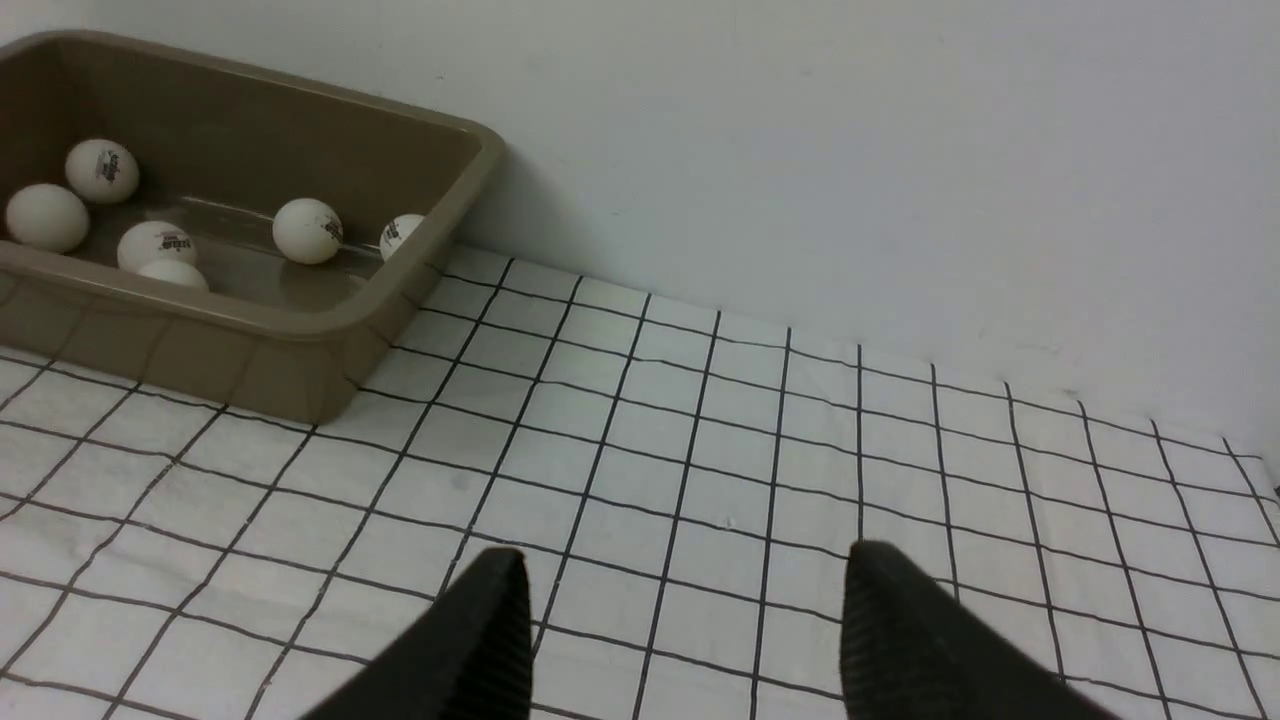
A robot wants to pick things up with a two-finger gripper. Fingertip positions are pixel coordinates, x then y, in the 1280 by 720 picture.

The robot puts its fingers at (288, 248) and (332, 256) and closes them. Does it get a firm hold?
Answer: No

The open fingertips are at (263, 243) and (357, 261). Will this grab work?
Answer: Yes

